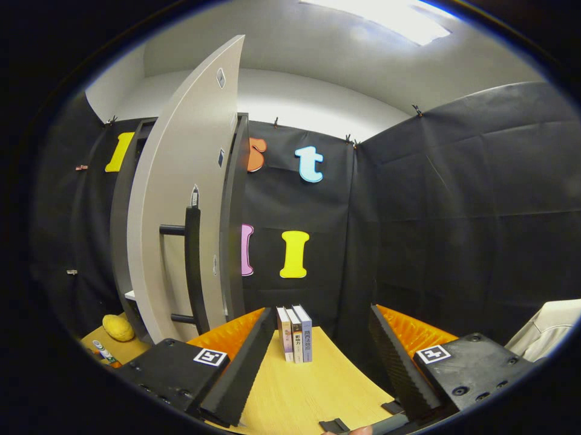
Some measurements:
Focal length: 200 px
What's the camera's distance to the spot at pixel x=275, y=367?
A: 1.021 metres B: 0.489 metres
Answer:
B: 0.489 metres
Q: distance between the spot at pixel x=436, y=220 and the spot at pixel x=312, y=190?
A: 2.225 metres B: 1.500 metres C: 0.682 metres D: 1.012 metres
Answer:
C: 0.682 metres
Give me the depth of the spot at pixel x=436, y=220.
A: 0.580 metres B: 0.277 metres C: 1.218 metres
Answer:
A: 0.580 metres
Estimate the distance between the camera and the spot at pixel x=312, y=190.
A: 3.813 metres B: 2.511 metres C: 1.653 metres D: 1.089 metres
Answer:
D: 1.089 metres
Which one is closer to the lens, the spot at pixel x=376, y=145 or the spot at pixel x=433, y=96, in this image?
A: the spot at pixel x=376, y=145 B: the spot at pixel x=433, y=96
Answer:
A: the spot at pixel x=376, y=145
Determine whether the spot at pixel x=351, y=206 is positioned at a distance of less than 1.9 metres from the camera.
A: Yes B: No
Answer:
A: Yes
